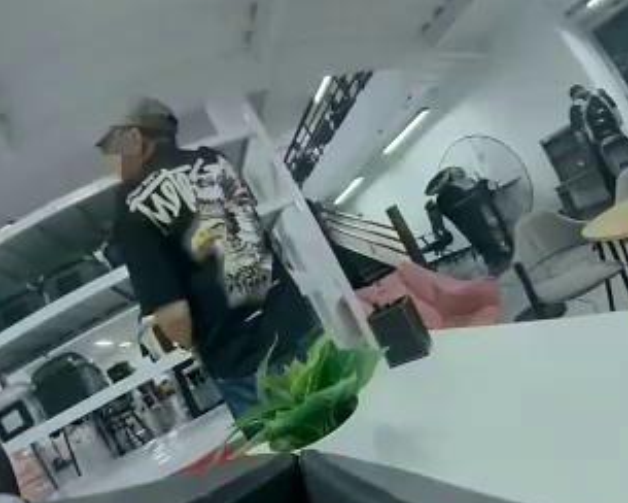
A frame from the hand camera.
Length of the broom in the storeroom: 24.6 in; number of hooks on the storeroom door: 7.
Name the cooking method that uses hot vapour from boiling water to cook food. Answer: Steaming
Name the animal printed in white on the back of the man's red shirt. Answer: The shirt is black rather than red, and the animal printed on it is an eagle.
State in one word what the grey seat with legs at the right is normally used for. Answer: Sitting
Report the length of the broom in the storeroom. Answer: The broom in the storeroom is 24.6 in long.
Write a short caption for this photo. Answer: Man in a cap beside white shelves
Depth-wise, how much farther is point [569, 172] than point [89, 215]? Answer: 74.8 in.
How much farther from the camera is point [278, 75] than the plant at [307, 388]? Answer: 87.4 in.
